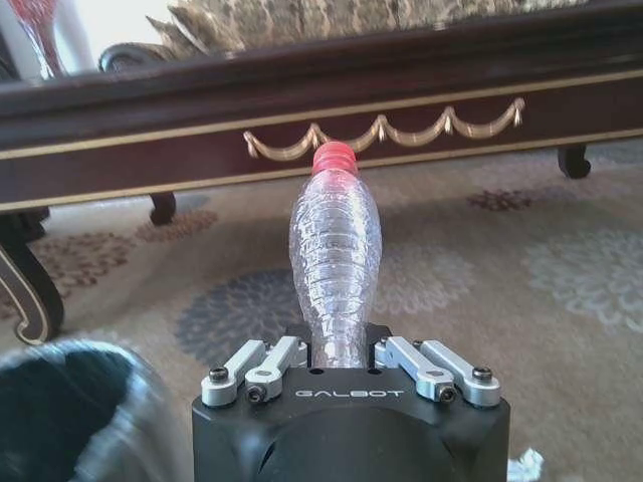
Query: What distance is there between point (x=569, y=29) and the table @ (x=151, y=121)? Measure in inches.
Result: Roughly 25.5 inches.
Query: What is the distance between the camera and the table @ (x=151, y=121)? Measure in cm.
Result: Approximately 64.3 centimeters.
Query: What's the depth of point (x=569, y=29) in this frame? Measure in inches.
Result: Close to 22.0 inches.
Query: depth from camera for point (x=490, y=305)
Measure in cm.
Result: About 78.2 centimeters.
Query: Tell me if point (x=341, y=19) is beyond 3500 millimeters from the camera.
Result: Nope.
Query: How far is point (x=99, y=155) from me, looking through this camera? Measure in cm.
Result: Estimated at 67.2 centimeters.
